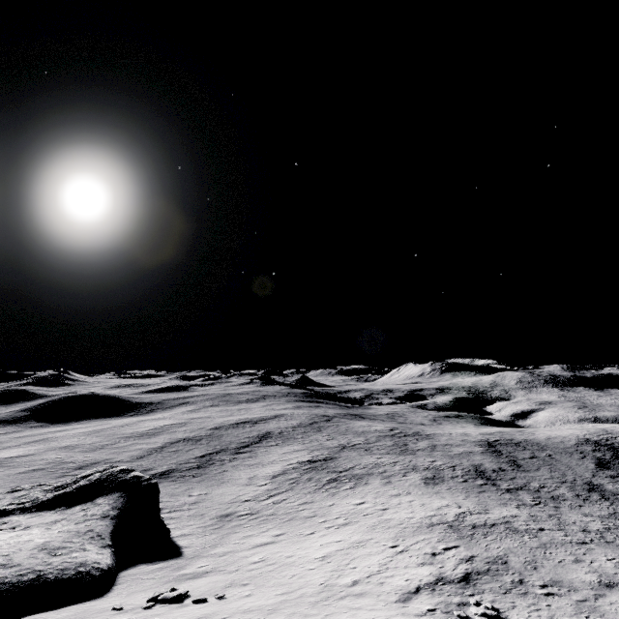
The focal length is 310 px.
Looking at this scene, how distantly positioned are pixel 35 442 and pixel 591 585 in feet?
345

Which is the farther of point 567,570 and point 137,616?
point 567,570

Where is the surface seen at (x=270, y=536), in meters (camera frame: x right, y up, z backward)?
(-3.22, -18.64, -25.44)

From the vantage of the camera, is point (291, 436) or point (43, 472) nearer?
point (43, 472)

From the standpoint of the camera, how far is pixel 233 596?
1600 centimetres

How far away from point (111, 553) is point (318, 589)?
15522 mm

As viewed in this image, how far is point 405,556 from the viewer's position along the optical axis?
19406 mm

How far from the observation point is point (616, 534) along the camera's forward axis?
950 inches

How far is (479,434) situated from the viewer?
6375 cm

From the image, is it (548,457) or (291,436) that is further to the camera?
(291,436)

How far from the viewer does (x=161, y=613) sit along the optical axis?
14.3 metres

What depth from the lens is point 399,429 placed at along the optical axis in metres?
68.9

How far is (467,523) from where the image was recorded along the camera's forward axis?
80.4 ft

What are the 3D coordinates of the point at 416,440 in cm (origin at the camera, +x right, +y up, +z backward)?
(2005, -2459, -5806)

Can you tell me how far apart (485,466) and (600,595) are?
31193mm

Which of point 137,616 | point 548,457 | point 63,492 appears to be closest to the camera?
point 137,616

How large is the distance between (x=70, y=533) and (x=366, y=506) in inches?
970

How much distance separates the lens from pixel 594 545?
21078mm

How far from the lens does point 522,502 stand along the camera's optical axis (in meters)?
31.4

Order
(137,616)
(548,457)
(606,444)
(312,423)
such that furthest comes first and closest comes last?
(312,423) > (606,444) > (548,457) > (137,616)

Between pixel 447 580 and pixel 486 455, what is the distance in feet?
128

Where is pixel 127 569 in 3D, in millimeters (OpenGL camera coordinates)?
(-12637, -18001, -21453)

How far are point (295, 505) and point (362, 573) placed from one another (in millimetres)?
17470
